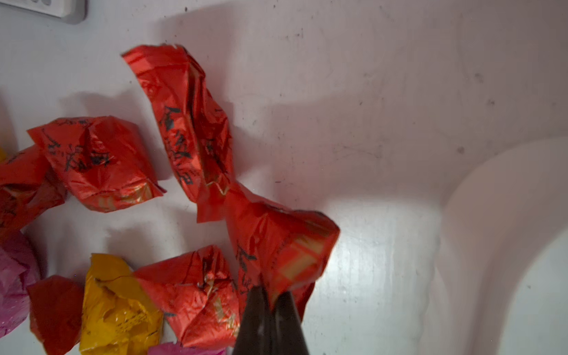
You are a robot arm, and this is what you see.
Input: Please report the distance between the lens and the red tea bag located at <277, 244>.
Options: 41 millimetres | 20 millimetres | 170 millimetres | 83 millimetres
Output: 83 millimetres
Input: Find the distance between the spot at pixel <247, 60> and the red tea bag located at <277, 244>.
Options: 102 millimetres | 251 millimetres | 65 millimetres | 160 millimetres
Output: 102 millimetres
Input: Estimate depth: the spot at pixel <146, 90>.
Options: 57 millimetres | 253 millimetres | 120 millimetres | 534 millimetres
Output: 120 millimetres
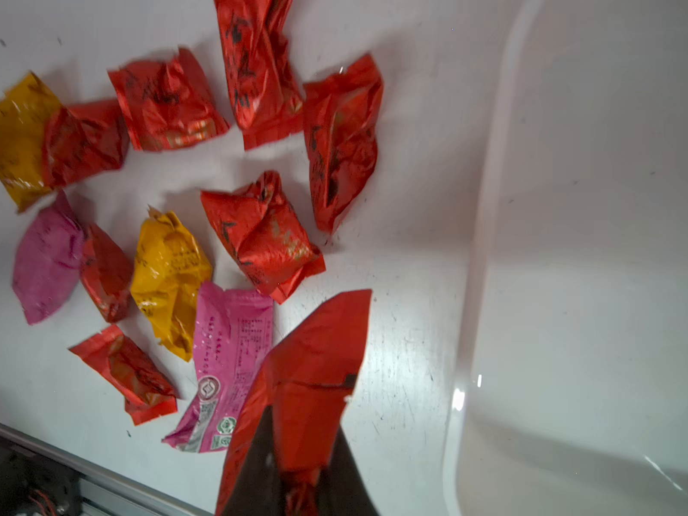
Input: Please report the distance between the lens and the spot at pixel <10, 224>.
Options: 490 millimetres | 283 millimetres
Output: 283 millimetres
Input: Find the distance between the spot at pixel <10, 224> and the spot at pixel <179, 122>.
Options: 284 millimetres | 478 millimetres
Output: 284 millimetres
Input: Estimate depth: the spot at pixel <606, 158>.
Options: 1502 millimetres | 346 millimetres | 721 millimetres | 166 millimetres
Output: 166 millimetres
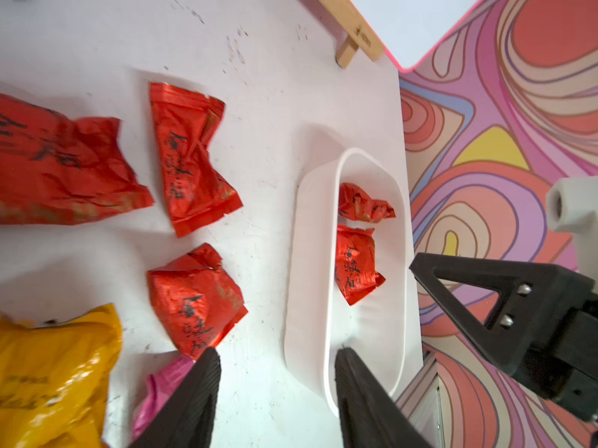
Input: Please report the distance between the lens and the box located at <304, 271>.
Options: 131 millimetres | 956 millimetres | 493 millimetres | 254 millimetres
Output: 254 millimetres
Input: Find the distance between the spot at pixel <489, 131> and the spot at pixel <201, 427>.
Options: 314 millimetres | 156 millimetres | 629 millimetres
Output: 629 millimetres
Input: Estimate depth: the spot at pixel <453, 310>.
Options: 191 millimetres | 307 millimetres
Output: 191 millimetres
